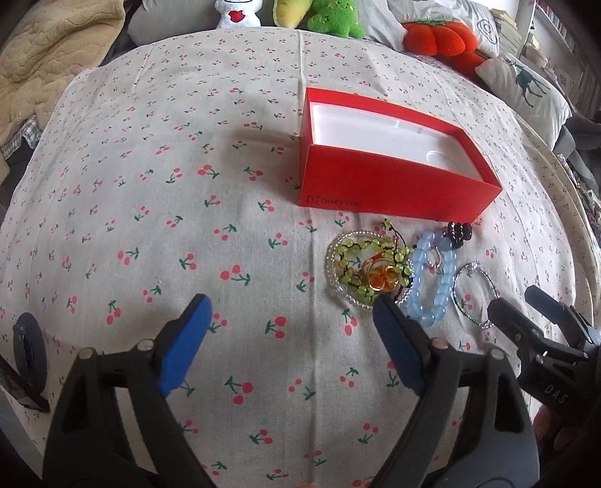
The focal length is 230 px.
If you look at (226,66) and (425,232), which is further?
(226,66)

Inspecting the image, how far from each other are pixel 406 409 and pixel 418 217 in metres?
0.15

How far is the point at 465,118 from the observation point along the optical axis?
314 mm

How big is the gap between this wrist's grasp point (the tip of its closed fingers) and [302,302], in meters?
0.01

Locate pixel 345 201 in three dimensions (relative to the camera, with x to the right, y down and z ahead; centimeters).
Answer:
(4.0, -2.5, 16.5)

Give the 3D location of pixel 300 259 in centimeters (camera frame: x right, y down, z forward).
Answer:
(0.6, 1.5, 14.8)

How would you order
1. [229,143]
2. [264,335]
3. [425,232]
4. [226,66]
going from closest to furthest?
[264,335] → [425,232] → [229,143] → [226,66]

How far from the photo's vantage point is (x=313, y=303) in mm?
135

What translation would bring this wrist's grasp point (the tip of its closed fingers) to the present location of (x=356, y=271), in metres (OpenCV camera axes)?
(0.044, -0.012, 0.016)

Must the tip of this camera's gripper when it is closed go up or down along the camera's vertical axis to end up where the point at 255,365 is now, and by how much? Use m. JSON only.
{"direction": "down", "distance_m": 0.036}

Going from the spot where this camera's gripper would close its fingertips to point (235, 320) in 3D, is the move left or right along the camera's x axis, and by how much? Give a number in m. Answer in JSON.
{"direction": "left", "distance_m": 0.031}

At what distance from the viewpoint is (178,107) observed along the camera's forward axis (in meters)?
0.22

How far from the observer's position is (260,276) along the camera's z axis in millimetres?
139

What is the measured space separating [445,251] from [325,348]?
0.13 m

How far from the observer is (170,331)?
0.248 ft

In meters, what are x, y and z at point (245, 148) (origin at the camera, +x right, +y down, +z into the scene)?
(-0.040, -0.077, 0.190)

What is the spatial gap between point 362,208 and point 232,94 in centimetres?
20.8

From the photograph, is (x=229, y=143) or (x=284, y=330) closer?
(x=284, y=330)

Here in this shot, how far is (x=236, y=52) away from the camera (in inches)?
11.44

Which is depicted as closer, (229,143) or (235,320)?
(235,320)

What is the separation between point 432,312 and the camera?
133 millimetres

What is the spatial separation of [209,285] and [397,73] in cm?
45.6

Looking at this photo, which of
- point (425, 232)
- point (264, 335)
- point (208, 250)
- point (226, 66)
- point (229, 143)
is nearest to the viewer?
point (264, 335)

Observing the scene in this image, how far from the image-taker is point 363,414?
0.10 meters

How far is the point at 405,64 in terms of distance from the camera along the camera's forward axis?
0.33 metres

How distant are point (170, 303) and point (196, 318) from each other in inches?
1.83

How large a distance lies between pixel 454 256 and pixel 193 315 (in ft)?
0.64
